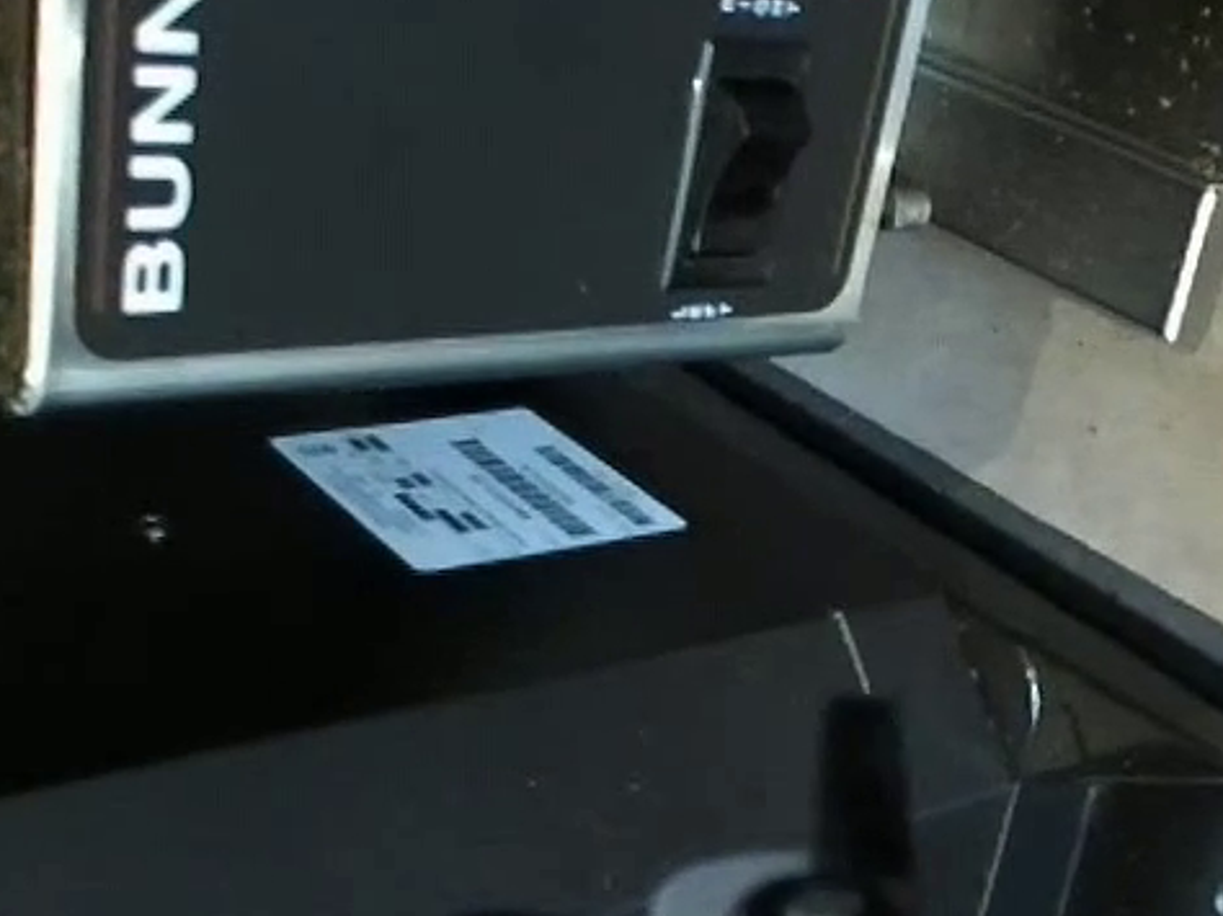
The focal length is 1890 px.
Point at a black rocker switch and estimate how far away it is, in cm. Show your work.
Position in the image: (752, 135)
Opposite edges: (725, 288), (764, 43)
Span in pixels = sqrt((764 - 725)^2 + (288 - 43)^2) = 248 px
Physical span ≈ 4.2 cm
Distance = focal length * physical span / span in pixels = 1890 * 4.2 / 248 = 32.0 cm
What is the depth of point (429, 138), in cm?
27.9
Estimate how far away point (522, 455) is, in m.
0.481
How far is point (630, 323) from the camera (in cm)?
32.1
